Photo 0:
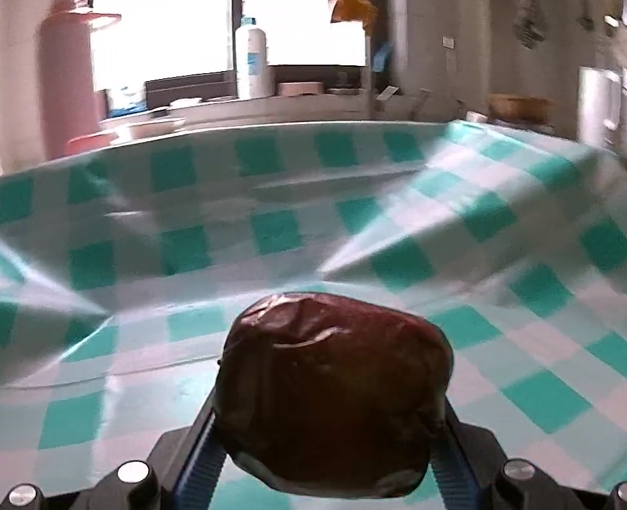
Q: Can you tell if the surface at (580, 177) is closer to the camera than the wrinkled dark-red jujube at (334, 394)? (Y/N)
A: N
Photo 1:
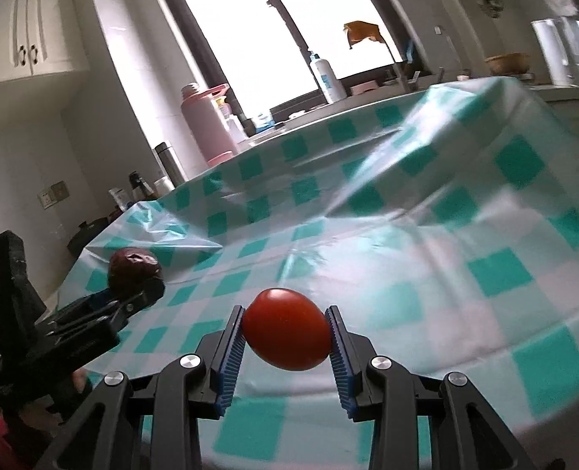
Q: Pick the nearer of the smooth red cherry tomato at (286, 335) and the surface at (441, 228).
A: The smooth red cherry tomato at (286, 335)
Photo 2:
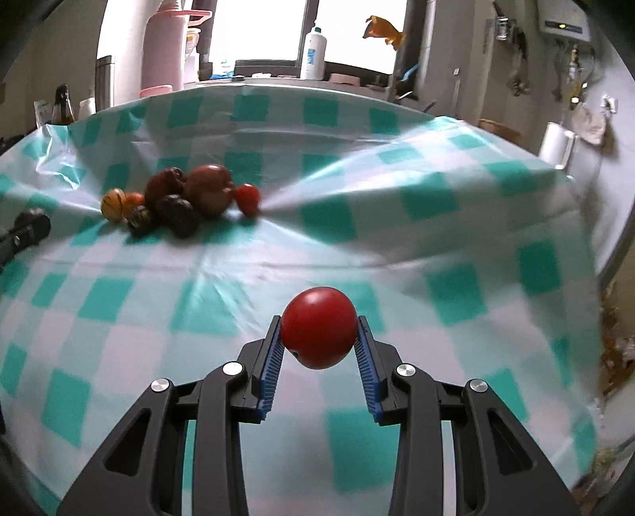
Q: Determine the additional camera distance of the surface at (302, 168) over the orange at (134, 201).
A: 85 mm
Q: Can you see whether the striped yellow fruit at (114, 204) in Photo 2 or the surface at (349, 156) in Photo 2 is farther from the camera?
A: The surface at (349, 156) in Photo 2
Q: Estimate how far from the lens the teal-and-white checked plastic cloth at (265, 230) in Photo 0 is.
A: 484 mm
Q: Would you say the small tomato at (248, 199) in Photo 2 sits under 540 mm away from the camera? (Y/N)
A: Y
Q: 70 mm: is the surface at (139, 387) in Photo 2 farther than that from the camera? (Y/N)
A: Y
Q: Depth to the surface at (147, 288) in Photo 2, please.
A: 185 mm
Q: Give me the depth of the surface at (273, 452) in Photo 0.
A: 80 mm
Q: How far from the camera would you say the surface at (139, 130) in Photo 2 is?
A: 282 mm
